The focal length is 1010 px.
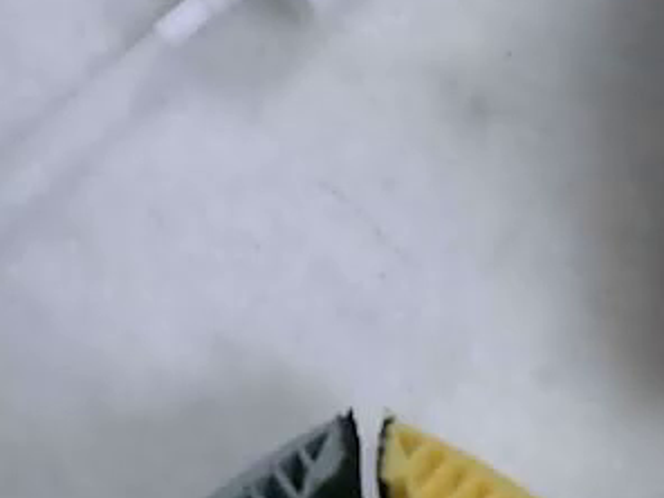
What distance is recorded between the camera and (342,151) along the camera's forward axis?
15.3 cm

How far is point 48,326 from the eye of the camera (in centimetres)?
15.6

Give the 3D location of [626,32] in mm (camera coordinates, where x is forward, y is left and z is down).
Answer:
(150, -44, -33)

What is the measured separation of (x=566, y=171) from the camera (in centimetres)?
14.8

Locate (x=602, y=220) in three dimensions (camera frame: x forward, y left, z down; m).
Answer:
(0.146, -0.040, -0.004)

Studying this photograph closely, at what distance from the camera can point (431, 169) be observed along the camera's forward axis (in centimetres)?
15.1

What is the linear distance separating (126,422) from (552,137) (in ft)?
0.249

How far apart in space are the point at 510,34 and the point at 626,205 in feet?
0.103

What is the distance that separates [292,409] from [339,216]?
29 millimetres

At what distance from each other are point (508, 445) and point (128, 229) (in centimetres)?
6.5

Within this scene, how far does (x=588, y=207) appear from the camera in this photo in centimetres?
14.6

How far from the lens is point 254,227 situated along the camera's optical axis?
154 millimetres

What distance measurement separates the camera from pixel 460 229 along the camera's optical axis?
0.489ft

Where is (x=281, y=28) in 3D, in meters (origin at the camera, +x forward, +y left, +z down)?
(0.158, 0.008, -0.034)

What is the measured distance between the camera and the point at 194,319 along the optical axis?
0.502 ft

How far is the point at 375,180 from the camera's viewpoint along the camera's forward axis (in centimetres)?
15.2

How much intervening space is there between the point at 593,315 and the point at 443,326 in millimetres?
22

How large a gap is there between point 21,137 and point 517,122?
0.076 meters
